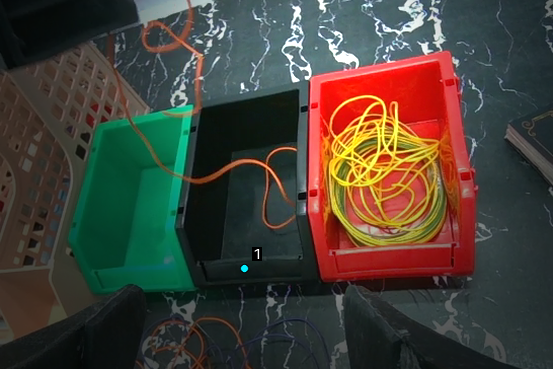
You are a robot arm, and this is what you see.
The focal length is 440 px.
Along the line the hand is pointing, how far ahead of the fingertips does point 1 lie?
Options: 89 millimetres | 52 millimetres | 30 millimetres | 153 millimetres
153 millimetres
